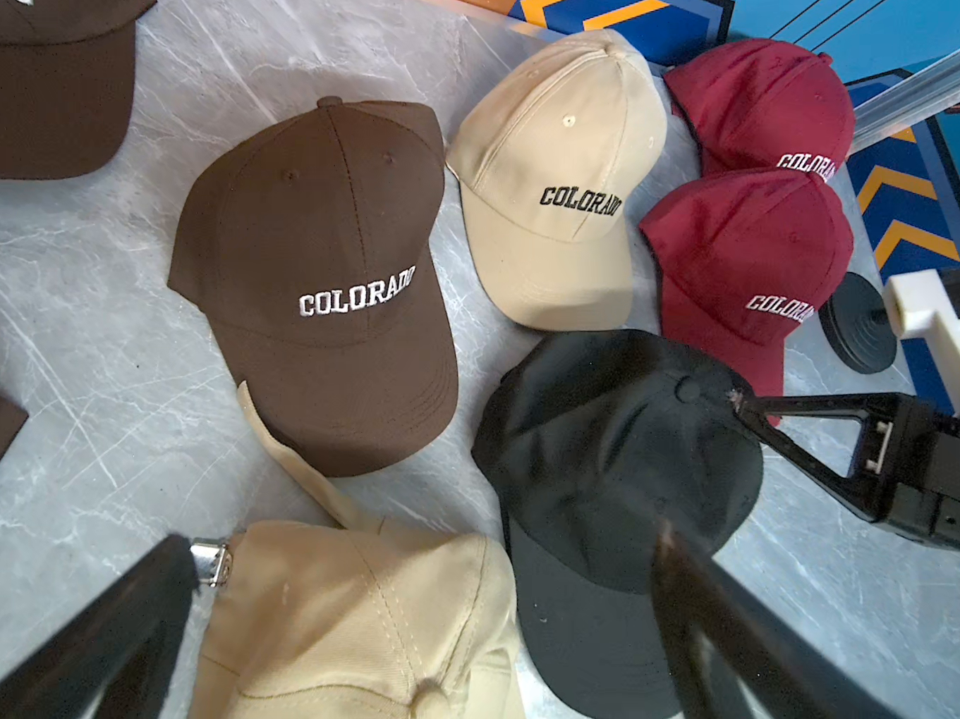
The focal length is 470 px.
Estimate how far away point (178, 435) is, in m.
0.293
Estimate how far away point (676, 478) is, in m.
0.297
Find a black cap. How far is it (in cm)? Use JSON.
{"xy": [613, 444], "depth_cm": 29.7}
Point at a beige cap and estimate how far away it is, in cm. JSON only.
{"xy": [556, 147], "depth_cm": 36.7}
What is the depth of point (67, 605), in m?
0.253
